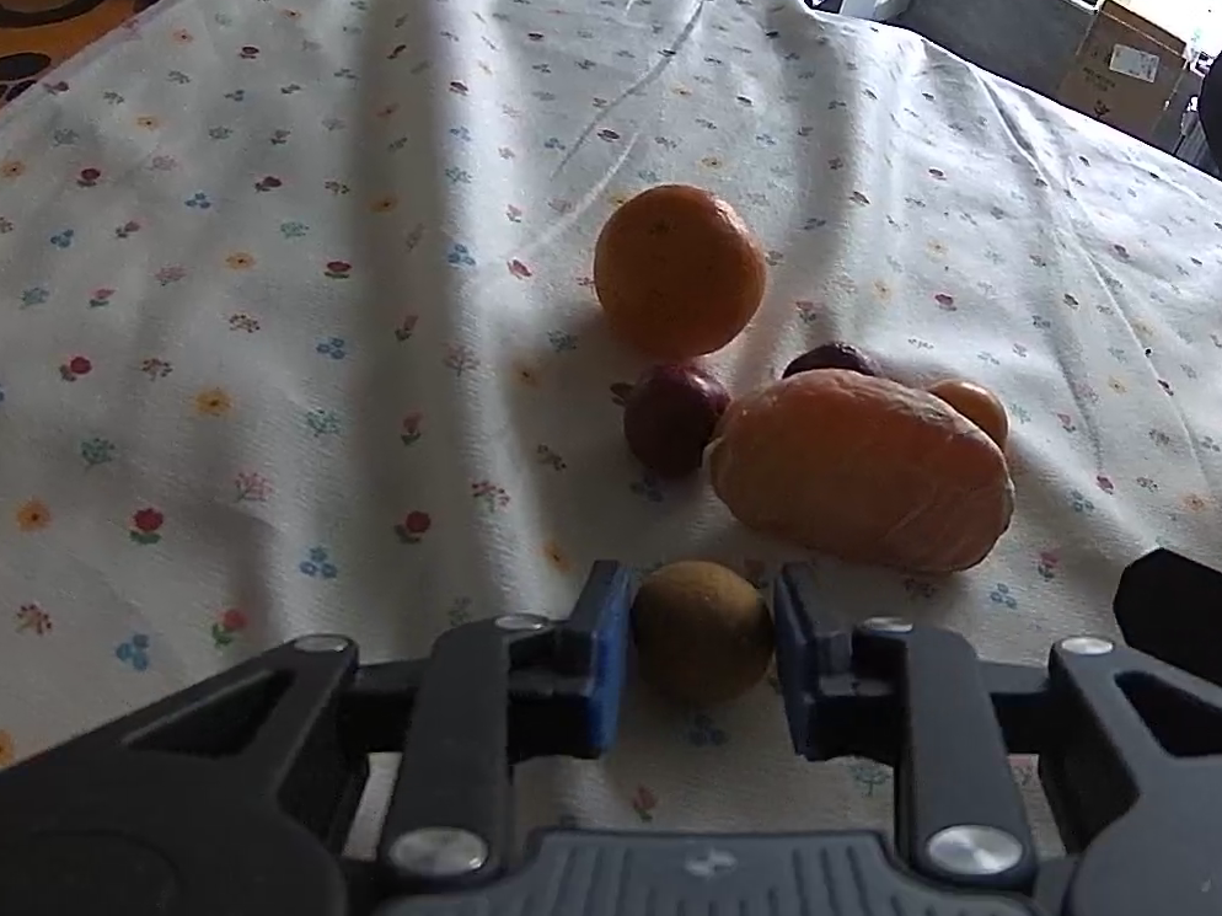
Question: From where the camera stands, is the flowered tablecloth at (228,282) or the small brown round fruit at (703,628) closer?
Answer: the small brown round fruit

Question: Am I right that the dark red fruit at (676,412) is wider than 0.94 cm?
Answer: yes

